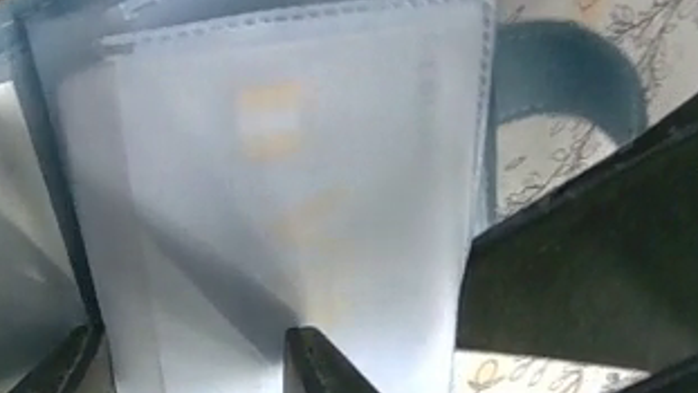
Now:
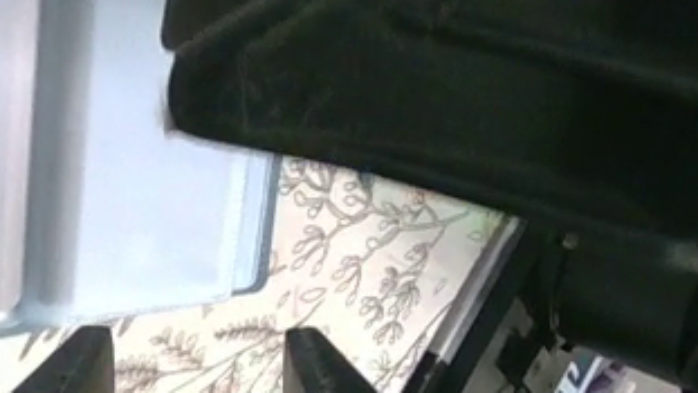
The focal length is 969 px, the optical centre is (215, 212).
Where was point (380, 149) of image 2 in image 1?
moved
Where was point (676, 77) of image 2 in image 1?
out of view
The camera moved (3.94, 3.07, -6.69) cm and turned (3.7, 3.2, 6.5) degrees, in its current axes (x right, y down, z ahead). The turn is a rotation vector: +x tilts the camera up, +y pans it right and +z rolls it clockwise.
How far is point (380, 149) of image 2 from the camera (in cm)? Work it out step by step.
Same point in image 1: it moved, so can't triangulate
Depth by eye ~ 14.2 cm
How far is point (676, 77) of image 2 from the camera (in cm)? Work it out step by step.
Same point in image 1: out of view, so can't triangulate
Depth by eye ~ 13.0 cm
